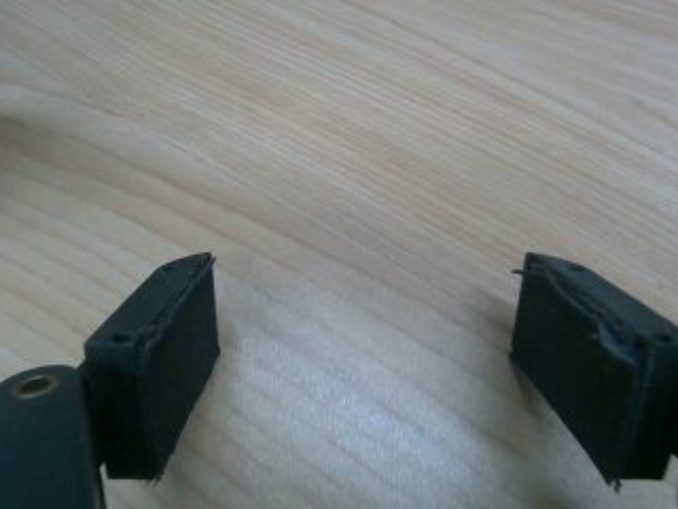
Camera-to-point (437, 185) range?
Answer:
12.8 centimeters
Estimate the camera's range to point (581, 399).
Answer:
7.1 centimeters
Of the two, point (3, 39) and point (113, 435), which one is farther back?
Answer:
Point (3, 39)
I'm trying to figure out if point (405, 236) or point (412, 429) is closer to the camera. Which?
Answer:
Point (412, 429)
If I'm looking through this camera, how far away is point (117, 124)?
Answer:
13.8 centimeters
